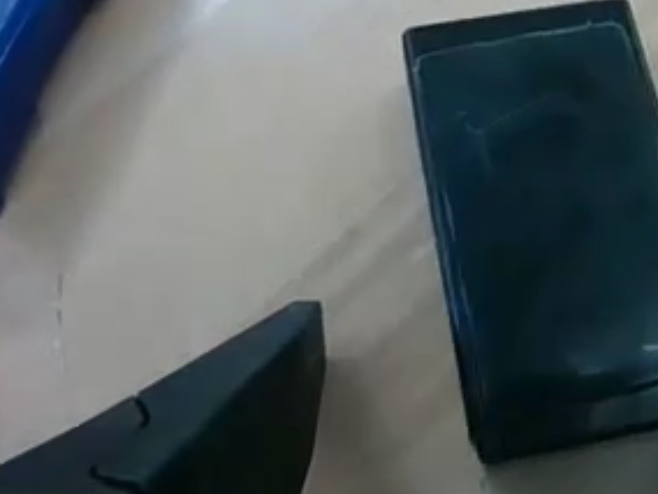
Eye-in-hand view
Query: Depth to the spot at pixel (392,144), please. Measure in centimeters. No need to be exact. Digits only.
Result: 12
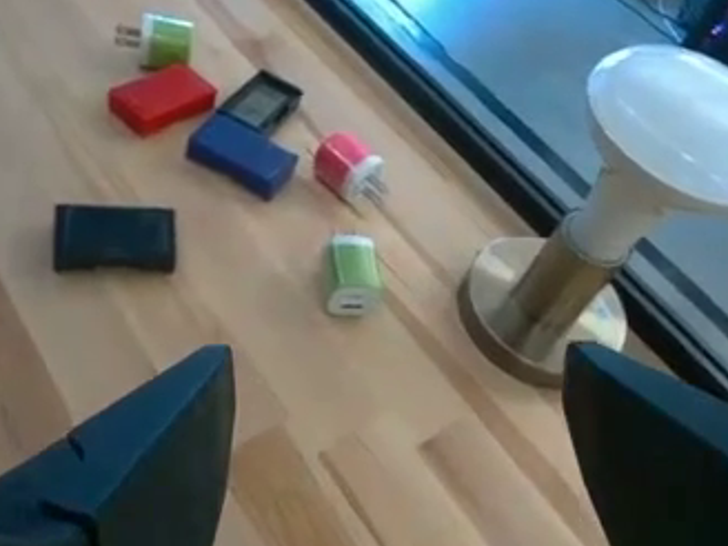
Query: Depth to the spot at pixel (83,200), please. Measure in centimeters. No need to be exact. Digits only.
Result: 40
